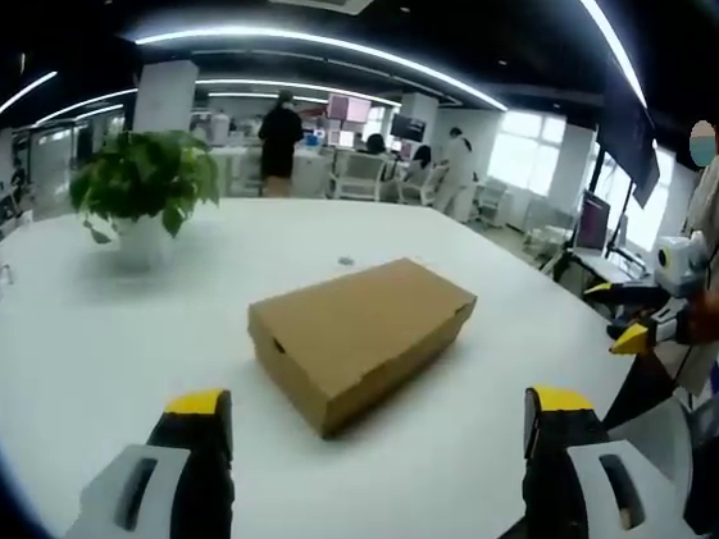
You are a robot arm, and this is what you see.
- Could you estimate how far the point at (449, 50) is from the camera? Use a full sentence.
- The depth of the point at (449, 50) is 3.08 metres.
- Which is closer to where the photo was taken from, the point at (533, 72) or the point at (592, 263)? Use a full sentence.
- Of the point at (533, 72) and the point at (592, 263), the lower depth value goes to the point at (592, 263).
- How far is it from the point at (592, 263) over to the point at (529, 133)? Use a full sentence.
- The real-world distance between the point at (592, 263) and the point at (529, 133) is approximately 4.86 metres.
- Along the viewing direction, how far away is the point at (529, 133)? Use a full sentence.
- The distance between the lens and the point at (529, 133) is 4.01 metres.
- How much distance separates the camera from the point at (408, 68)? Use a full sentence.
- The estimated depth of the point at (408, 68) from the camera is 4.08 metres.
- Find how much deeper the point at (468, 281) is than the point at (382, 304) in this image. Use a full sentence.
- Relative to the camera, the point at (468, 281) is deeper than the point at (382, 304) by 0.31 metres.
